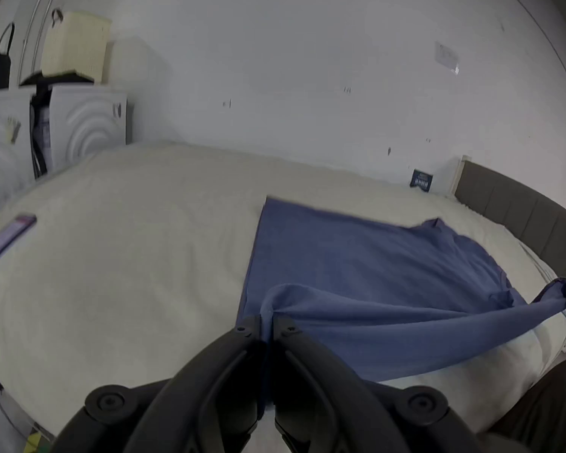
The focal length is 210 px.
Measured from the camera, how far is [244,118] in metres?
1.075

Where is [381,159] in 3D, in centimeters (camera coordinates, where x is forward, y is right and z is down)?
(118.3, 60.2, -40.2)

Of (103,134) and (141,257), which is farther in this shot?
(103,134)

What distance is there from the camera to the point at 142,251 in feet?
0.834

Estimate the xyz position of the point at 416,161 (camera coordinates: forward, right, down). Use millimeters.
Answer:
(1184, 869, -411)

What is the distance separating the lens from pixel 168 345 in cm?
16.0

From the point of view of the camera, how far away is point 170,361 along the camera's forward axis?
14.7 centimetres

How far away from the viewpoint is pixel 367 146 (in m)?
1.150

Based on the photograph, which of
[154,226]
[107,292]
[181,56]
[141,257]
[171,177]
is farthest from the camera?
[181,56]

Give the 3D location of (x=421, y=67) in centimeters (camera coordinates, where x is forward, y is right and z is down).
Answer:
(90.1, 87.7, -96.3)

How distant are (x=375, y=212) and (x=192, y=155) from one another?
2.341ft

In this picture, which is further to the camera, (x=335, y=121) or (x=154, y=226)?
(x=335, y=121)

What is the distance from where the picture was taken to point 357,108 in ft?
3.447

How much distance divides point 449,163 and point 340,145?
2.786 ft

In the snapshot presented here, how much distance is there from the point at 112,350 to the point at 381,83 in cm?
145.4

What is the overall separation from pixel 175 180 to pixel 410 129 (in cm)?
131.3

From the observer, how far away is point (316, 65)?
94.2cm

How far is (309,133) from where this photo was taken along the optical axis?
1.119m

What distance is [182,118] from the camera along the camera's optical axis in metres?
1.054

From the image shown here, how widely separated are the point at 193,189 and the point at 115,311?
0.349m

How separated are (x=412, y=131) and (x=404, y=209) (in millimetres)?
797

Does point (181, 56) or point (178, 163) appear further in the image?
point (181, 56)

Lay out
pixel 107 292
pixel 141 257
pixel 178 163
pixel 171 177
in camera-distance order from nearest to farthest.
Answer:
1. pixel 107 292
2. pixel 141 257
3. pixel 171 177
4. pixel 178 163
